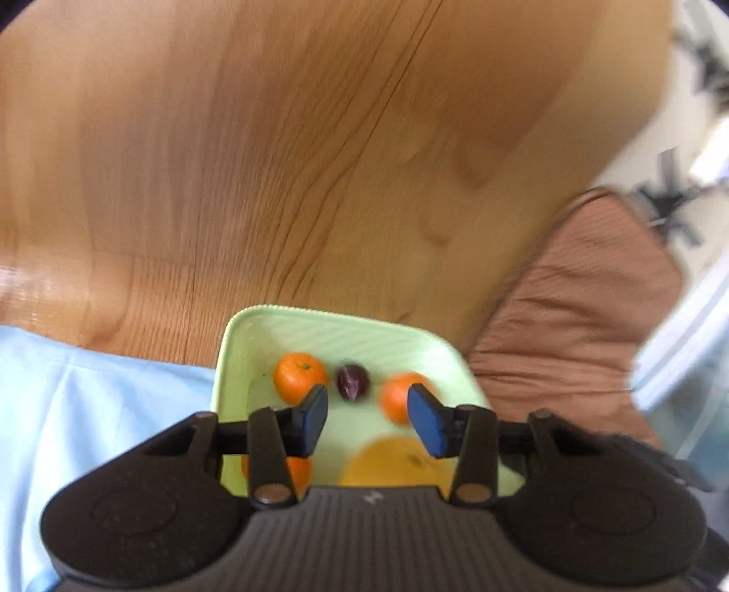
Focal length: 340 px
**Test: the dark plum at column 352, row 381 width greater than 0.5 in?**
Yes

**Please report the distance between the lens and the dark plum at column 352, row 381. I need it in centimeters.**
22.9 cm

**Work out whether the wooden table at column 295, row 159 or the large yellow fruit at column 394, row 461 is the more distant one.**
The wooden table

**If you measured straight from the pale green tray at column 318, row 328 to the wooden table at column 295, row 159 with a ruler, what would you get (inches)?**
4.6 in

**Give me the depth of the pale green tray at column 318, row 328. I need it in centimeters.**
23.8 cm

